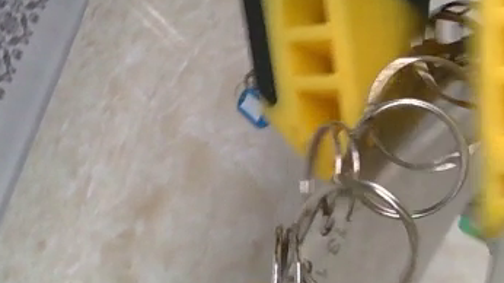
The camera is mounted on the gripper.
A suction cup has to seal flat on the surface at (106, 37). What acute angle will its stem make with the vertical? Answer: 0 degrees
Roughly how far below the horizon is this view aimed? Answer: 44 degrees
